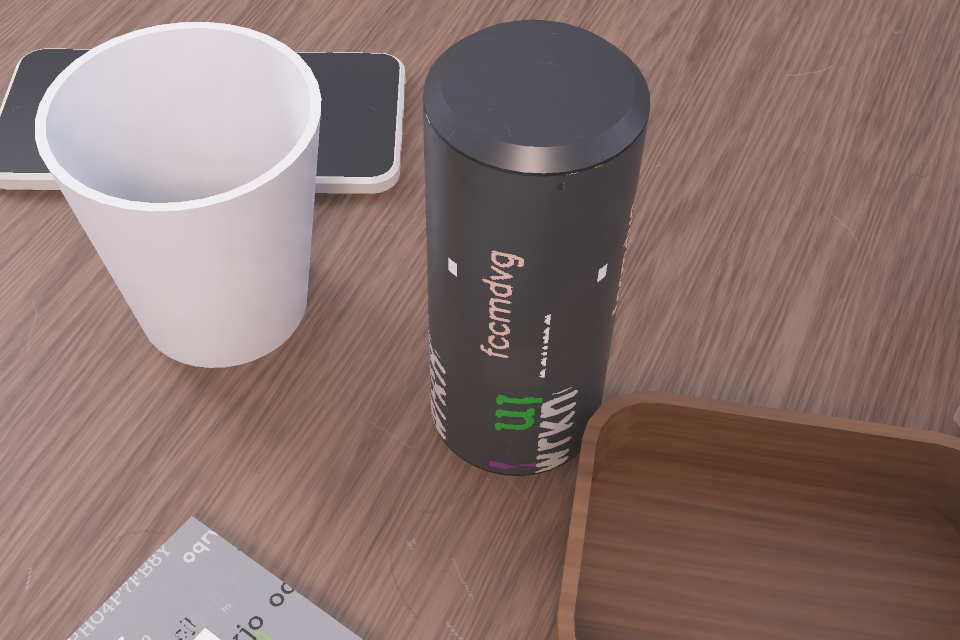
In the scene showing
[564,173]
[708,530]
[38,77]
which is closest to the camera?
[564,173]

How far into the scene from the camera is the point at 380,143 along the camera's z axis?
1.467ft

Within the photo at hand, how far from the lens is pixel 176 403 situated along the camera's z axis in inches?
15.05

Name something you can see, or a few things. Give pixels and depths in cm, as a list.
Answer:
- can (526, 235): 28.1 cm

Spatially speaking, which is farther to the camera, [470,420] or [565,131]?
[470,420]

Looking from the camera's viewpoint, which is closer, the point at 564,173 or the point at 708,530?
the point at 564,173

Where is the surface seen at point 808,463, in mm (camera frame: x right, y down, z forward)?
(97, 42, 355)

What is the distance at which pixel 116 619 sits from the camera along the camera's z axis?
0.325 m

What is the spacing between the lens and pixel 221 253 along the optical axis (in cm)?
33.9

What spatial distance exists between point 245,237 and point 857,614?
201 millimetres

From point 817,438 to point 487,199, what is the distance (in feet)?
0.436

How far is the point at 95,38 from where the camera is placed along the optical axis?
49.6cm

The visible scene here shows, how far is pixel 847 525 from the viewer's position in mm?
355

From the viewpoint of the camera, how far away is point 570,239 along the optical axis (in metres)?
0.284

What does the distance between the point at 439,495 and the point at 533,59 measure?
5.56 inches

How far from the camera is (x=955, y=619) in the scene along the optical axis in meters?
0.337

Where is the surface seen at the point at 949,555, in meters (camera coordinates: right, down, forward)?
(0.136, 0.068, 0.350)

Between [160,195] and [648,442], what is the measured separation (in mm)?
179
